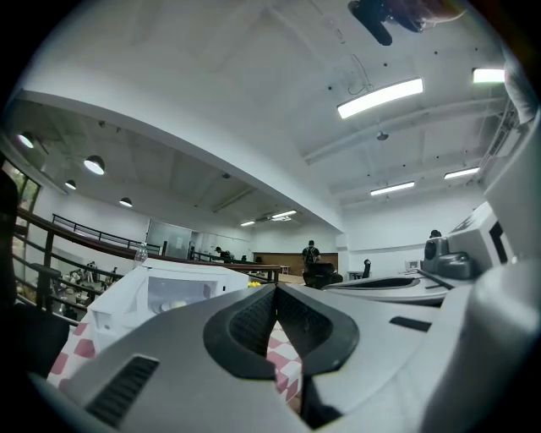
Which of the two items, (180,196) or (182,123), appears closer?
(182,123)

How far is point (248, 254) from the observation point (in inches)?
243.01

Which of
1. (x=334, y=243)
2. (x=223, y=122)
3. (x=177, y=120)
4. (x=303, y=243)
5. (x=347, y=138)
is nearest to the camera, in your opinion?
(x=177, y=120)

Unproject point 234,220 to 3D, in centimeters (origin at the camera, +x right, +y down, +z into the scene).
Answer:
(-186.1, 2.9, 621.4)

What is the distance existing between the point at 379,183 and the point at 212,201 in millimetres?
6279

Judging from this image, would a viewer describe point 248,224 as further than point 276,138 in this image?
Yes

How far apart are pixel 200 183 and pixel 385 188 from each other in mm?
5729

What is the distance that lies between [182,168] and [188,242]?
3.464 m

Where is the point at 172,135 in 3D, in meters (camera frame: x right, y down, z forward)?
(-1.039, -0.883, 1.000)

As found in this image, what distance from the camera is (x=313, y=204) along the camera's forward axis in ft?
9.438

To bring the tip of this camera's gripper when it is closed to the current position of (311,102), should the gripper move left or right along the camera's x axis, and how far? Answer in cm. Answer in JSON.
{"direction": "right", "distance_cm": 71.0}

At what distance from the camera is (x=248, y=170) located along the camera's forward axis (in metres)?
1.664

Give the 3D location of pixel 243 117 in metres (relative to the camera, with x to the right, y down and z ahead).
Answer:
(-0.473, -1.675, 1.734)

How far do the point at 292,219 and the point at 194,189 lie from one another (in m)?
4.152

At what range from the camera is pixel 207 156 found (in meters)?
1.340

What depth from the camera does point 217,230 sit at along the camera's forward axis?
19.319ft

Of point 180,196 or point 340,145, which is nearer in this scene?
point 340,145

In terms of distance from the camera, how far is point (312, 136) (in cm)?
249.1

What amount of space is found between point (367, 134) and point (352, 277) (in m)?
4.223

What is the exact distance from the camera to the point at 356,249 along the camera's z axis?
4071mm

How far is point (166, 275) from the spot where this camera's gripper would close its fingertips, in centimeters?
48.5

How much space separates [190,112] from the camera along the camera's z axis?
45.14 inches

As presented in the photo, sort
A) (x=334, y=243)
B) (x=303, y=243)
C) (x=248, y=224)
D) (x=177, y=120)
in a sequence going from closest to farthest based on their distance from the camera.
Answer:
(x=177, y=120)
(x=334, y=243)
(x=303, y=243)
(x=248, y=224)

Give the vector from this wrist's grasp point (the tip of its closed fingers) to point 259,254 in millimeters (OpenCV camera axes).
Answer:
(-654, 1665, 6132)

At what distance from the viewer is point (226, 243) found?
5.922 metres

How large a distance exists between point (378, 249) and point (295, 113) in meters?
4.675

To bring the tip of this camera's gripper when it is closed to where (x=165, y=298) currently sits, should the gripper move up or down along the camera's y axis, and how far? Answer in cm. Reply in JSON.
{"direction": "down", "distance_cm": 35.4}
